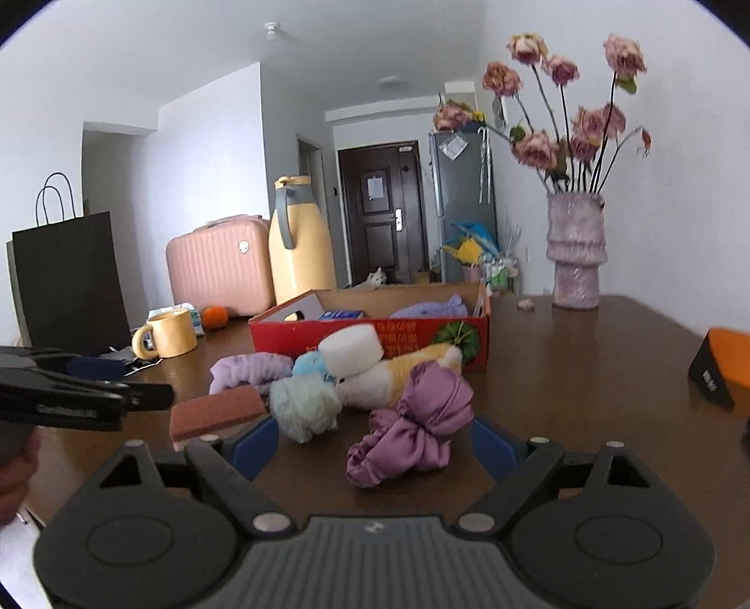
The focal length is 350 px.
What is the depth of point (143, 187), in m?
2.970
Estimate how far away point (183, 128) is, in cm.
268.7
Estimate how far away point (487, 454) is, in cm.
13.1
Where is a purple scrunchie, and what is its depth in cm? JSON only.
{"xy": [410, 429], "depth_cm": 25.1}
